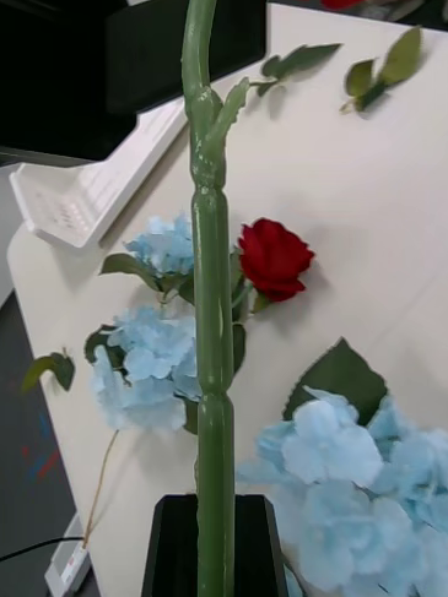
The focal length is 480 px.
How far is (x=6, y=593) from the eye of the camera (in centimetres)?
191.7

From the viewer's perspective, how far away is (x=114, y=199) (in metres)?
0.780

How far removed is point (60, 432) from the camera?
719mm

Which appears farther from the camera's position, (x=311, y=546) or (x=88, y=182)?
(x=88, y=182)

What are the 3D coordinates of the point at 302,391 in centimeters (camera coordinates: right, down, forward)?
(6.2, 7.4, 39.3)

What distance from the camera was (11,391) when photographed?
2.421m

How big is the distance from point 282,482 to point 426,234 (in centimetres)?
26.6

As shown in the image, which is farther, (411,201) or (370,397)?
(411,201)

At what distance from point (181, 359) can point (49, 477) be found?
5.692ft

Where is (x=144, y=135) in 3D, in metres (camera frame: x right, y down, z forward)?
(-0.145, -0.297, 0.857)

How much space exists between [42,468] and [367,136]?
1970 millimetres

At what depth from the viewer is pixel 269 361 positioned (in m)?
0.517

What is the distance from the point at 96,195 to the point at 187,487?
22.74 inches

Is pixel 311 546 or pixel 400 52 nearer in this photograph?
pixel 311 546

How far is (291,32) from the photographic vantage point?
695 millimetres

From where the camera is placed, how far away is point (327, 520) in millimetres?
308

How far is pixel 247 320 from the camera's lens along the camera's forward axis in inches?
21.90
